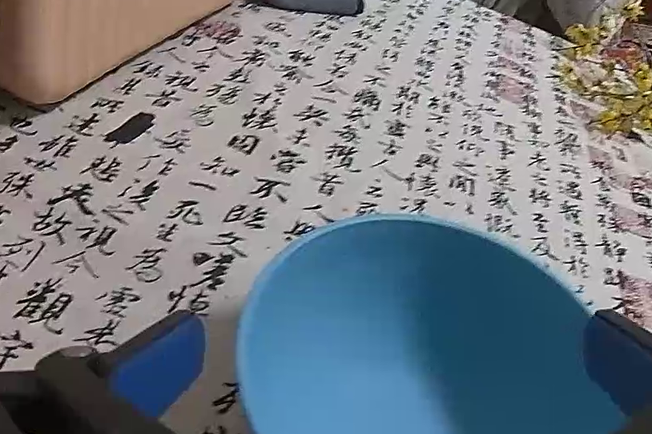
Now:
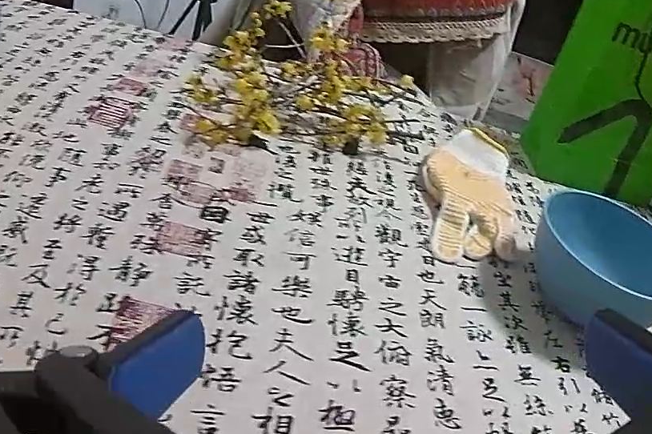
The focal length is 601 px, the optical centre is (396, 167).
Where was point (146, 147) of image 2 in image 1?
[560, 130]
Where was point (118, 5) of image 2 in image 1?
out of view
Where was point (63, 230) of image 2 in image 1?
[540, 204]
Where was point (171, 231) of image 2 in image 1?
[621, 212]
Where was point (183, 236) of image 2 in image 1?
[632, 218]
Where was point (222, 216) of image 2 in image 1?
[647, 202]
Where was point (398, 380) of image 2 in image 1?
out of view
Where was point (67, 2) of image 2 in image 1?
out of view
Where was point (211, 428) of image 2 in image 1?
out of view
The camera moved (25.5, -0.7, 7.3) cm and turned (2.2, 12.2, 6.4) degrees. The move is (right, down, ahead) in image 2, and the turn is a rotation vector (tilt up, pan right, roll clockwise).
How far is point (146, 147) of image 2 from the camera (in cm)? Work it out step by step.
Match in image 1: (560, 130)
Lens distortion: too large to triangulate
Estimated depth ≈ 50.7 cm
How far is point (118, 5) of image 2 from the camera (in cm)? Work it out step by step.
Match in image 1: out of view, so can't triangulate
Estimated depth ≈ 161.7 cm
